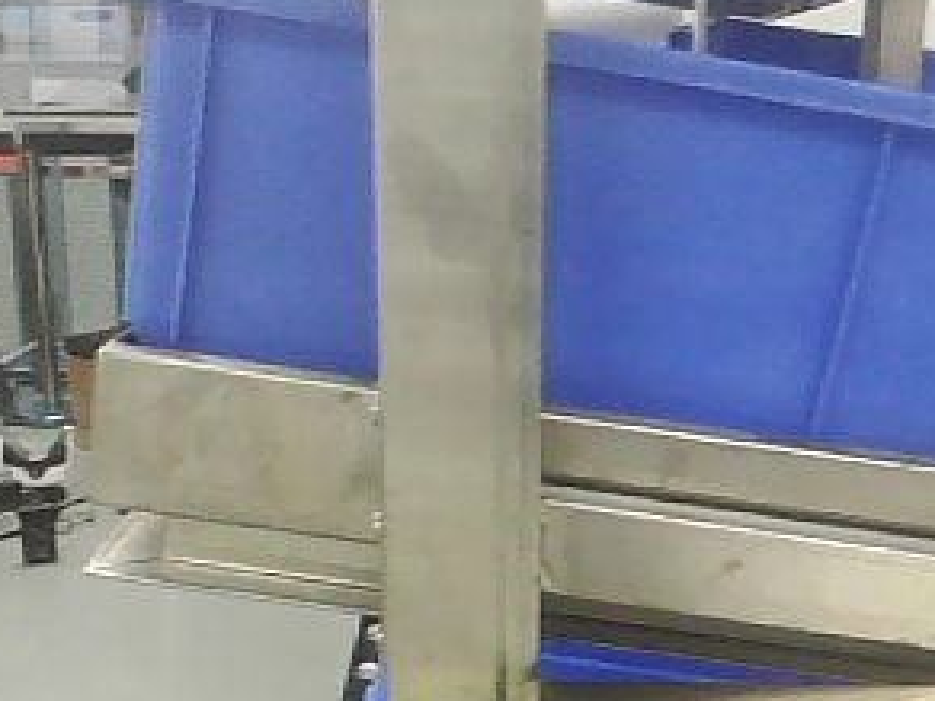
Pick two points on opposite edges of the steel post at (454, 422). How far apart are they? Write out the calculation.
Real size: about 6.2 cm
Edges: (379, 422), (539, 422)
Size in pixels = 539 - 379 = 160 px
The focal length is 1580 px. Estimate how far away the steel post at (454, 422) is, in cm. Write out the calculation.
Depth = focal length * real size / size in pixels = 1580 * 6.2 / 160 = 61.2 cm
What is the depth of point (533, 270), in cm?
59.7
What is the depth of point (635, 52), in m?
0.666
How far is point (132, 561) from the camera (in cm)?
72.2
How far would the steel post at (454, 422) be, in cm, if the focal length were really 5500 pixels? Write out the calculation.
Depth = focal length * real size / size in pixels = 5500 * 6.2 / 160 = 213.1 cm
